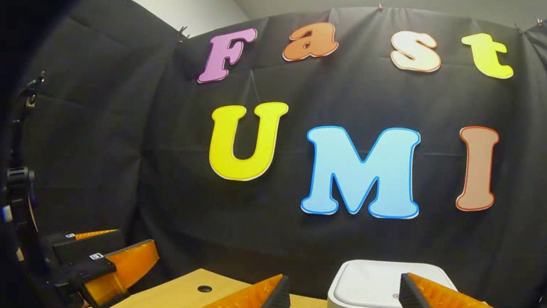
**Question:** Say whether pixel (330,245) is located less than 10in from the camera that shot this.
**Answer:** no

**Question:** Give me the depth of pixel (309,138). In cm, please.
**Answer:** 70.8cm

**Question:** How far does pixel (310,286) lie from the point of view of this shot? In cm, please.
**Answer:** 63.9cm

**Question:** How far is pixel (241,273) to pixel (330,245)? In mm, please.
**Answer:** 367mm

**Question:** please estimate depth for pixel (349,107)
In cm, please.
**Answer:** 68.5cm

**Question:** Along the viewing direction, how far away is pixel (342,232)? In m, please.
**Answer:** 0.623m

